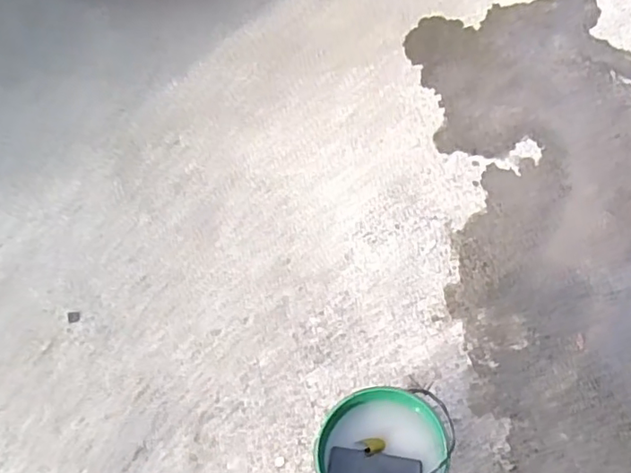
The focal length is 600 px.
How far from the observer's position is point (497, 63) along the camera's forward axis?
1.62 metres

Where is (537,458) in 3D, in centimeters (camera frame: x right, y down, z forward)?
(44.2, 44.2, 112.1)

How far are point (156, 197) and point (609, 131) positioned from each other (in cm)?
115.2

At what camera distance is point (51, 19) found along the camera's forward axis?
75.56 inches

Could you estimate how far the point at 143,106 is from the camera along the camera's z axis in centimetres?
169.5

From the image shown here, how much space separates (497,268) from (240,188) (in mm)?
657

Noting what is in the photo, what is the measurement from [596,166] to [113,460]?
4.189 feet

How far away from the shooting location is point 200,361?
132.2cm

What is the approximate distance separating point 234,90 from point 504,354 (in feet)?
3.25

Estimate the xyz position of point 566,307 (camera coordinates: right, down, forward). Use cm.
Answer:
(55.5, 15.7, 125.5)

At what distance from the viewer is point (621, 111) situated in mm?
1476

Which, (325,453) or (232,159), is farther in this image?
(232,159)

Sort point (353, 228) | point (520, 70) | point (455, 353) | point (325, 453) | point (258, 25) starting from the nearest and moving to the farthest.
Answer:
1. point (325, 453)
2. point (455, 353)
3. point (353, 228)
4. point (520, 70)
5. point (258, 25)

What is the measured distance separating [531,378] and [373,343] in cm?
34.6

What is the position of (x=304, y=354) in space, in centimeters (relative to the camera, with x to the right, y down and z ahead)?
(-2.0, 25.8, 130.4)

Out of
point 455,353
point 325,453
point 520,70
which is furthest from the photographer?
point 520,70

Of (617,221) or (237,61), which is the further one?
(237,61)

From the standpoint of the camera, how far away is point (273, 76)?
167.1 centimetres

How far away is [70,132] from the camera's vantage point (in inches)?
66.32

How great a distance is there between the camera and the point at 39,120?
171.9 cm

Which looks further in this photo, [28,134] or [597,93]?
[28,134]

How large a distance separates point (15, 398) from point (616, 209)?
55.01 inches

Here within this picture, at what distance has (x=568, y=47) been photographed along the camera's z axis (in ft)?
5.22
